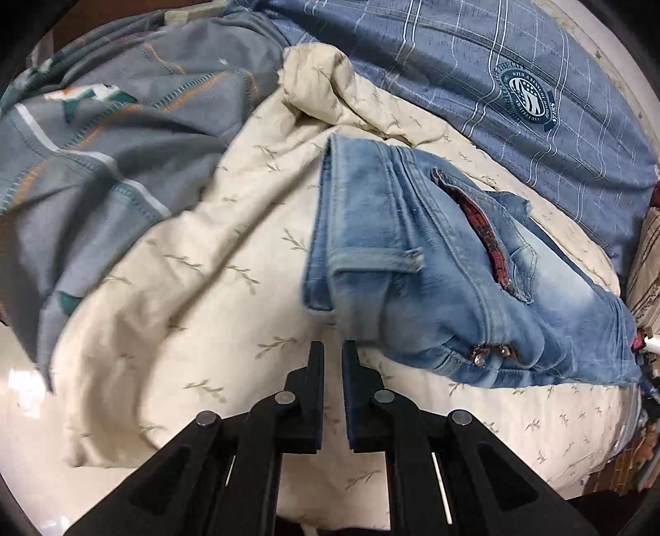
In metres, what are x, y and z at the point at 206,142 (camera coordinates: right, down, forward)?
(-0.100, -0.115, 0.165)

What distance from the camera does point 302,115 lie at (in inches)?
9.25

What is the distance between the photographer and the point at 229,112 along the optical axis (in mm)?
171

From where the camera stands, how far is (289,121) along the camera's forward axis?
0.218 metres

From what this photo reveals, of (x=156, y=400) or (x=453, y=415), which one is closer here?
(x=453, y=415)

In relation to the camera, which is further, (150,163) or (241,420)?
(150,163)

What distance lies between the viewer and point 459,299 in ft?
0.446

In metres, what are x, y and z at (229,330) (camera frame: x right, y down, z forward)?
(-0.060, 0.028, 0.143)

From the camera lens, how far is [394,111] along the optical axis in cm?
29.2

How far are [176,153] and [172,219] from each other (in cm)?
5.4

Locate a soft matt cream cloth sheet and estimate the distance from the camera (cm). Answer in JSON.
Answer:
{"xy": [231, 264], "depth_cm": 15.8}

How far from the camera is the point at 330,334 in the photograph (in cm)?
15.8

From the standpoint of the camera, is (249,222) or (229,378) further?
(249,222)

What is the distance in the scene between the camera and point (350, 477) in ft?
0.390

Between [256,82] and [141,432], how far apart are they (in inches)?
11.96

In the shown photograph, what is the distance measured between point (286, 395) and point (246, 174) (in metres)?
0.175

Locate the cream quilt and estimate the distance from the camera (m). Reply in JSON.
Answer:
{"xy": [198, 297], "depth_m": 0.143}

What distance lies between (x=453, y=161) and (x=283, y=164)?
0.846 feet

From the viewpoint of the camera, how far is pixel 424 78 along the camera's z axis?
281 mm

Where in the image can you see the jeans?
(433, 264)
